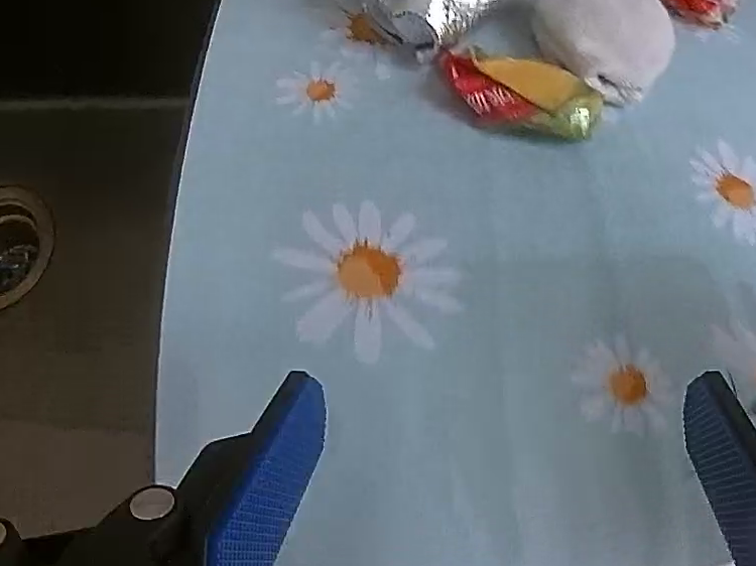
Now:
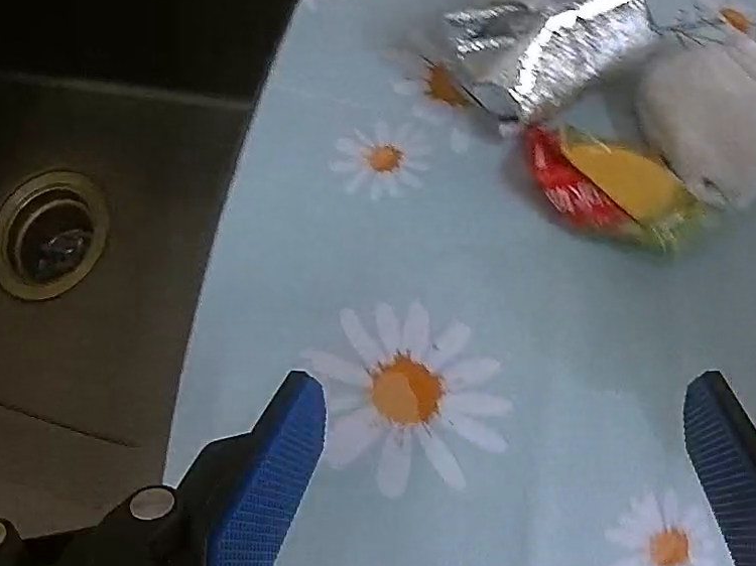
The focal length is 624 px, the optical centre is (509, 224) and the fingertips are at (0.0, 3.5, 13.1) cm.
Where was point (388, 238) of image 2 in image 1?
[333, 152]
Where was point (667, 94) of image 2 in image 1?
[560, 13]
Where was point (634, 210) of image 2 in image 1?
[543, 103]
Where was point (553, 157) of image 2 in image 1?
[467, 70]
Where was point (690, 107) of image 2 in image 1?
[581, 21]
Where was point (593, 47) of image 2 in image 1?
out of view
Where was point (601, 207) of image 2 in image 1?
[514, 104]
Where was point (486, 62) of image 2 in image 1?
out of view
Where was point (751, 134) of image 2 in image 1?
[638, 41]
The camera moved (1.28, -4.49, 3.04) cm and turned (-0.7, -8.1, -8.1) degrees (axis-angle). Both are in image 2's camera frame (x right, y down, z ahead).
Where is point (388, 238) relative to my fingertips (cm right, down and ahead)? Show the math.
In image 1: (333, 152)
Lens distortion: small
Without the rotation = (333, 152) rotated by (0.7, 8.1, 8.1) degrees = (437, 129)
Parallax in y = 129 − 238 = -109 px
Pixels from centre = 129 − 224 = -95 px
Depth = (focal length × move down − pixels from centre × move ahead) / parallax = (624 × (-4.49) − (-95) × 3.04) / (-109) = (-2801.76 − (-288.8)) / (-109) = -2512.96 / (-109) = 23.1 cm
Right of the camera = (x − centre x) × depth / focal length = (388 − 509) × 23.1 / 624 = -4.5 cm
Down from the camera = (y − centre y) × depth / focal length = (238 − 224) × 23.1 / 624 = 0.5 cm
From the fingertips = (right, down, depth) − fingertips = (-4.5, 0.5, 23.1) − (0.0, 3.5, 13.1) = (-4.5, -3.0, 10.0) cm
If I closed now, would that point be between the fingertips? no
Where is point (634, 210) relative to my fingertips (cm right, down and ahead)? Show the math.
In image 1: (543, 103)
Lens distortion: small
Without the rotation = (543, 103) rotated by (0.7, 8.1, 8.1) degrees = (650, 105)
Parallax in y = 105 − 210 = -105 px
Pixels from centre = 105 − 224 = -119 px
Depth = (focal length × move down − pixels from centre × move ahead) / parallax = (624 × (-4.49) − (-119) × 3.04) / (-105) = (-2801.76 − (-361.76)) / (-105) = -2440 / (-105) = 23.2 cm
Right of the camera = (x − centre x) × depth / focal length = (634 − 509) × 23.2 / 624 = 4.6 cm
Down from the camera = (y − centre y) × depth / focal length = (210 − 224) × 23.2 / 624 = -0.5 cm
From the fingertips = (right, down, depth) − fingertips = (4.6, -0.5, 23.2) − (0.0, 3.5, 13.1) = (4.6, -4.0, 10.1) cm
If I closed now, would that point be between the fingertips? no
